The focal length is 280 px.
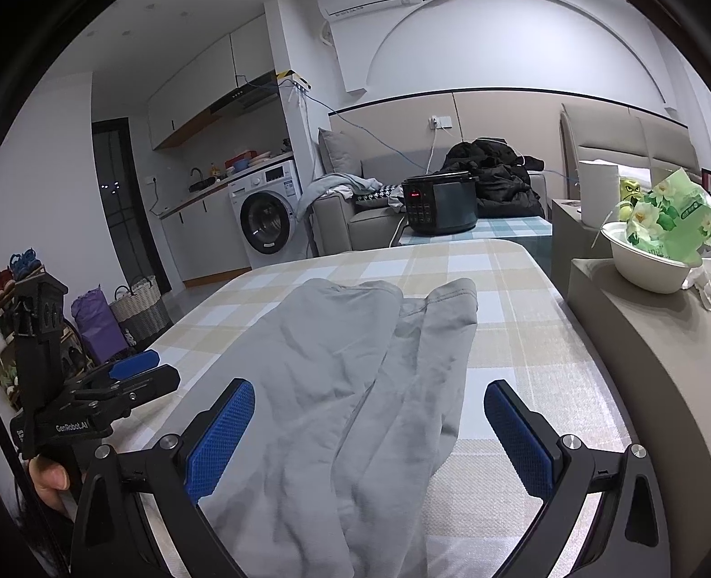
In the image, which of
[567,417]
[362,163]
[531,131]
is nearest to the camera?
[567,417]

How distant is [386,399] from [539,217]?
114.6 cm

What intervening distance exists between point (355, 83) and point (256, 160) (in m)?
1.133

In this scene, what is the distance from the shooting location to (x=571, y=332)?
0.231 metres

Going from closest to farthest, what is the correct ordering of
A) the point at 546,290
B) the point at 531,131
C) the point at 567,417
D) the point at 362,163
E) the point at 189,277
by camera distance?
the point at 567,417 < the point at 546,290 < the point at 531,131 < the point at 362,163 < the point at 189,277

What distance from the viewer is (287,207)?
210.4 cm

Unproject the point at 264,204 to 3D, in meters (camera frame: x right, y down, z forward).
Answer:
(-0.779, -0.728, 2.213)

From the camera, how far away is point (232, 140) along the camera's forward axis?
248.3 cm

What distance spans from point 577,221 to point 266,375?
65.0 cm

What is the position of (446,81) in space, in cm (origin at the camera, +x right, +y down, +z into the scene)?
(70.6, -170.1, 168.9)

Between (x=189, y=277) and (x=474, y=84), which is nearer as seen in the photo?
(x=474, y=84)

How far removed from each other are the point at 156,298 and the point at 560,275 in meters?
2.085

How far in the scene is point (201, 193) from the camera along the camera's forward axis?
2476 mm

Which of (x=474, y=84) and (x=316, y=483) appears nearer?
(x=316, y=483)

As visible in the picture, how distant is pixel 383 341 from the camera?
294 mm

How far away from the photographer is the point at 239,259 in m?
2.680

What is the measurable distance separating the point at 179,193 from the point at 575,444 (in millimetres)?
3802

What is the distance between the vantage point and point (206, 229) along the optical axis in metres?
2.658

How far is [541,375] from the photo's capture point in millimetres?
196

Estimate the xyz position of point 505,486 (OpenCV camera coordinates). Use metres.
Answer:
(0.094, 0.123, 0.121)

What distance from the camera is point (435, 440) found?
16.9cm

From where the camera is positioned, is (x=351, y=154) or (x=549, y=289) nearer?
(x=549, y=289)

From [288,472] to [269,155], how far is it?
8.354ft
